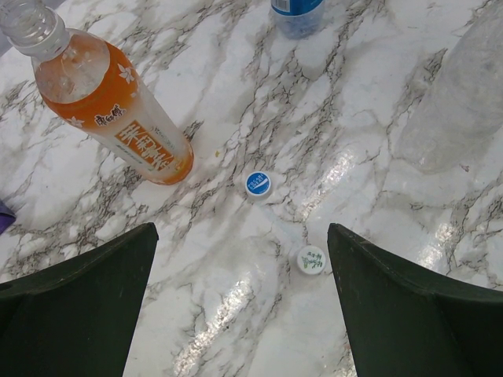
From the camera's view, which side of the bottle at (x=89, y=84) should you push, left or right, to slide it away from the blue cap at (x=259, y=184)? Format: JSON
Answer: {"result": "right"}
For someone behind the camera facing the same way, is the bottle at (x=89, y=84) on their left-hand side? Format: JSON
Answer: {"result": "yes"}
If the bottle at (x=89, y=84) were moved to exactly where the blue cap at (x=259, y=184) is, would it look smaller in the photo? Format: JSON
Answer: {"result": "yes"}
